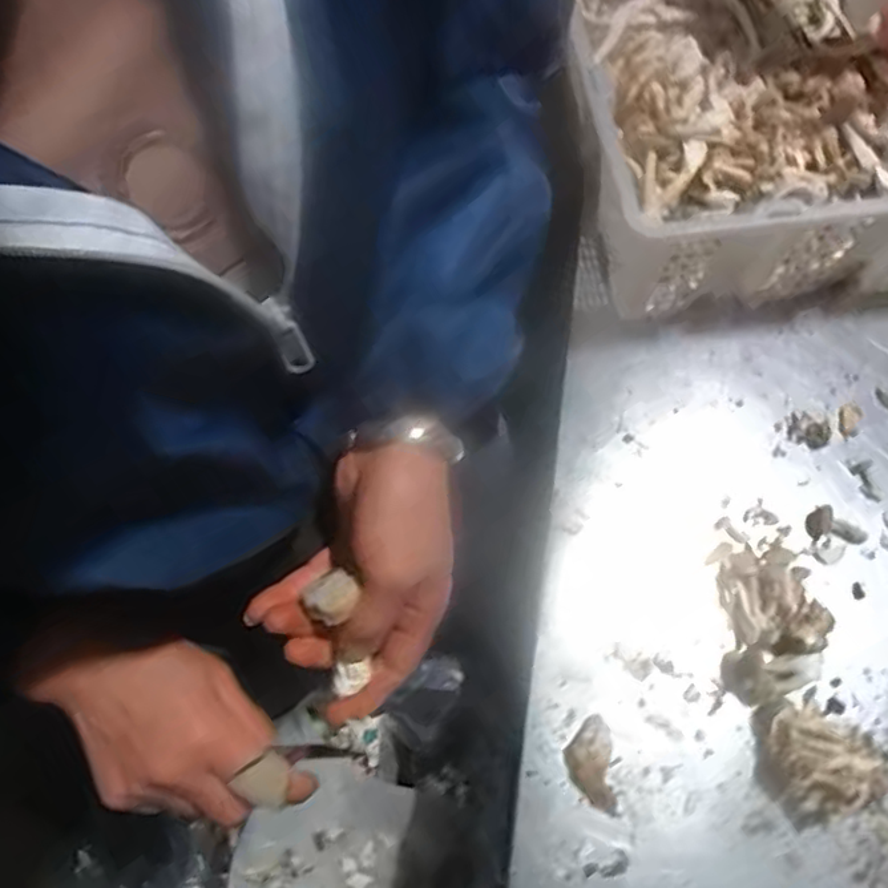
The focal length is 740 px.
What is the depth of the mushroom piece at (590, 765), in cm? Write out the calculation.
Edges: (594, 714), (602, 812)
Physical size ≈ 7.5 cm
Apparent size = √((602 - 594)² + (812 - 714)²) = 98 px
Depth = focal length × physical size / apparent size = 740 × 7.5 / 98 = 56.6 cm
